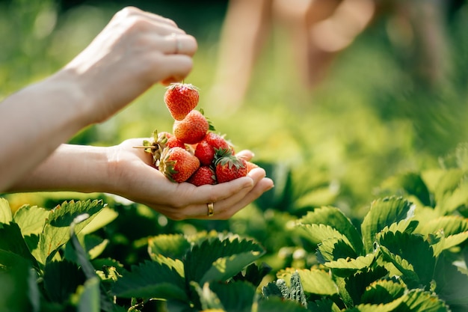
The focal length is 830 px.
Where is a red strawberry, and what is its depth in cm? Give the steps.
Position in the image: (178, 164)
Opposite edges: (160, 159), (197, 168)
Size in pixels = sqrt((197 - 160)^2 + (168 - 159)^2) = 38 px
True size: about 4.0 cm
Depth = focal length * true size / size in pixels = 830 * 4.0 / 38 = 87.4 cm
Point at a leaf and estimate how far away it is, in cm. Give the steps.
Position in the image: (220, 259)
Opposite edges: (185, 268), (262, 248)
Size in pixels = sqrt((262 - 185)^2 + (268 - 248)^2) = 80 px
True size: about 7.4 cm
Depth = focal length * true size / size in pixels = 830 * 7.4 / 80 = 76.8 cm
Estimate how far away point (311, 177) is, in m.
1.09
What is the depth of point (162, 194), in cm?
85.0
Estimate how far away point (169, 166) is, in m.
0.86
